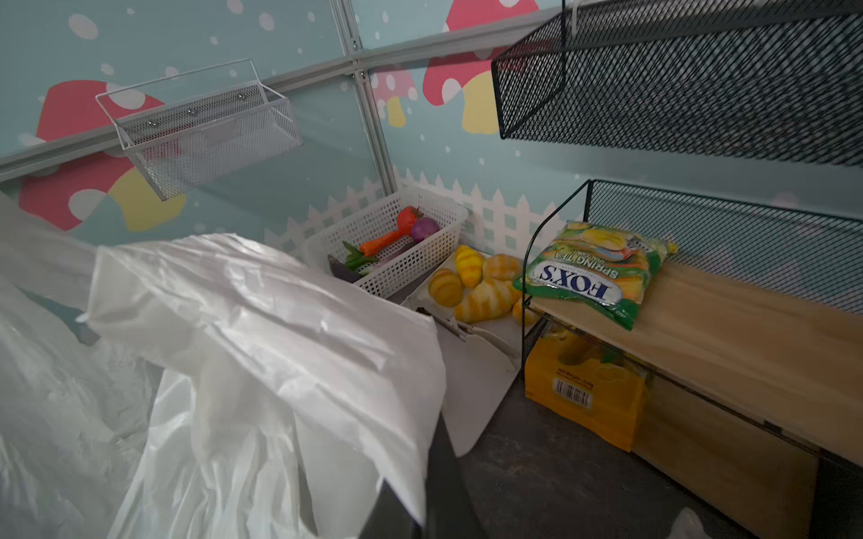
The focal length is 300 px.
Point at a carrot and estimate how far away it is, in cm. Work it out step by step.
Location: (373, 245)
Opposite edges: (362, 252), (400, 231)
Apparent size = sqrt((400 - 362)**2 + (252 - 231)**2) = 43 px
Real size ~ 11.7 cm
Depth = focal length * real size / apparent size = 300 * 11.7 / 43 = 81.6 cm
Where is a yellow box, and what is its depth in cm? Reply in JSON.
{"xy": [580, 380], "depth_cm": 37.6}
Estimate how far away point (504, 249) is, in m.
0.71
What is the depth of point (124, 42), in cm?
50.0
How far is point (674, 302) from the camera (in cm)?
32.9
